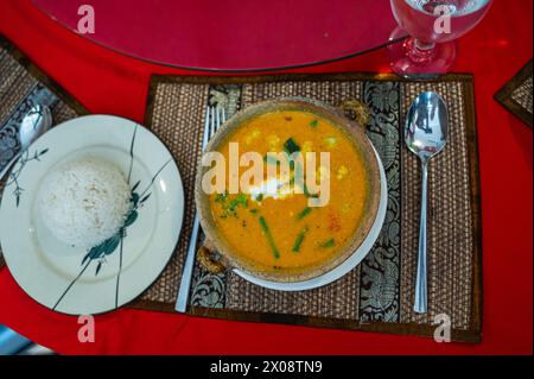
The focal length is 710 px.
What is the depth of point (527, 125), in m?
0.638
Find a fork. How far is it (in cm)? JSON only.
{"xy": [189, 265], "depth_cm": 63.7}
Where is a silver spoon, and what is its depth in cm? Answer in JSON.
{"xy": [426, 146], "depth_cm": 63.2}
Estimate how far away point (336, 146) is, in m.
0.612
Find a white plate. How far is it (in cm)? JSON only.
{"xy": [348, 261], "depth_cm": 60.7}
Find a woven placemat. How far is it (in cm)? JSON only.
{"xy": [396, 238], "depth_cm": 62.8}
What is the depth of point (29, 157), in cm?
65.5
